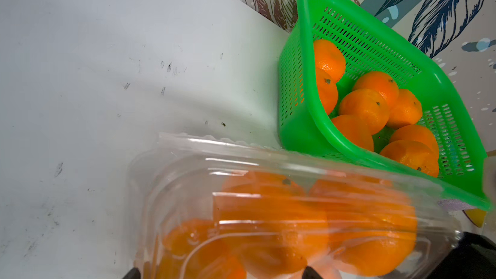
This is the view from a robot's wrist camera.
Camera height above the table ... 21 centimeters
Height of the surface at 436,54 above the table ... 9 centimeters
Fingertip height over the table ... 11 centimeters
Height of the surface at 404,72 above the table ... 7 centimeters
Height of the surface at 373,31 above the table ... 9 centimeters
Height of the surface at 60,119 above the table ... 0 centimeters
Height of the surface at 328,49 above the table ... 6 centimeters
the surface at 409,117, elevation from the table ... 5 centimeters
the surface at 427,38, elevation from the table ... 10 centimeters
